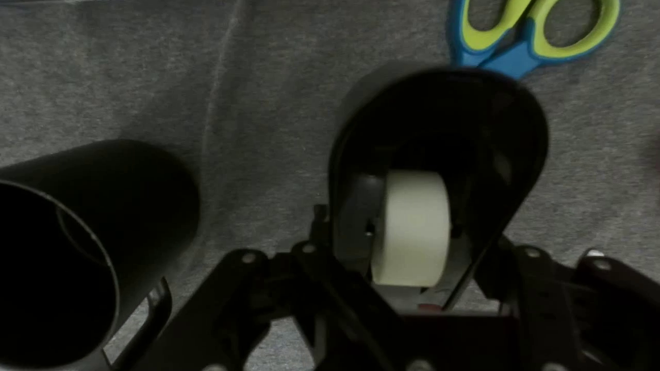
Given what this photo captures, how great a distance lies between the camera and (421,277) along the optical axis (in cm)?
12.3

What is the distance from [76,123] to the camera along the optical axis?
0.741 feet

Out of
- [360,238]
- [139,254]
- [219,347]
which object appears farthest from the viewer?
[139,254]

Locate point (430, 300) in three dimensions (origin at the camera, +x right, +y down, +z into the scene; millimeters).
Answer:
(39, 44, 147)

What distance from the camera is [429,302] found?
14.8 centimetres

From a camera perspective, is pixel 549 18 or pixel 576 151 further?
pixel 576 151

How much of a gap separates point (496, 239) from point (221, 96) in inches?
6.59

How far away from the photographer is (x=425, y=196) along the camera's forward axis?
0.119 meters

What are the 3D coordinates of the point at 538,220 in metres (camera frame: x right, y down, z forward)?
(0.133, 0.021, 0.243)

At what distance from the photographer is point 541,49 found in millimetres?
200

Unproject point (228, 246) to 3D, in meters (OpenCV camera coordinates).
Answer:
(-0.067, 0.039, 0.251)

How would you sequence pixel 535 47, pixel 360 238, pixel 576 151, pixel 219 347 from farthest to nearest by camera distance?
pixel 576 151 > pixel 535 47 > pixel 360 238 > pixel 219 347

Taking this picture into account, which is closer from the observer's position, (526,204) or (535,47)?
(535,47)

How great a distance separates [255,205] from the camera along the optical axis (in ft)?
0.795

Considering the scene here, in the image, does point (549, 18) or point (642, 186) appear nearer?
point (549, 18)

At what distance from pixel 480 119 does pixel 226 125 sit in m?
0.163

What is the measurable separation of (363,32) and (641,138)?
17.7 centimetres

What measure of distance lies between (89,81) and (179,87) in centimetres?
5.1

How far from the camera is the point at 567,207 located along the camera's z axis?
0.786ft

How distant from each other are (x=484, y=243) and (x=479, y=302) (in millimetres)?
151

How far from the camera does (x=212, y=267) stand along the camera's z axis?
0.256 meters

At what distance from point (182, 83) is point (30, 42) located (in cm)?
8.4

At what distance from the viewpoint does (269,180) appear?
237 mm
